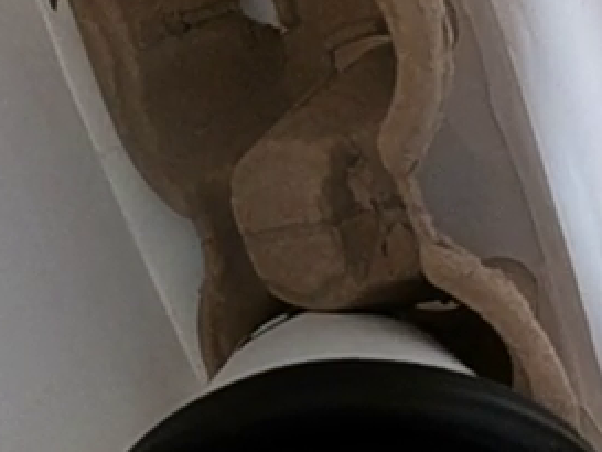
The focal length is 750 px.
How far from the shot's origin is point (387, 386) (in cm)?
8.3

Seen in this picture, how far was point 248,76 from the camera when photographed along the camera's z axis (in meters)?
0.18

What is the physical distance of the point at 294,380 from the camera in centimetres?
8.4

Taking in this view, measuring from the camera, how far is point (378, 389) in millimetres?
83

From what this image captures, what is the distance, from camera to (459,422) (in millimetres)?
81

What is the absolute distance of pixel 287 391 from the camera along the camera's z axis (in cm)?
8.4

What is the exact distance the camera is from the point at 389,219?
0.441 feet
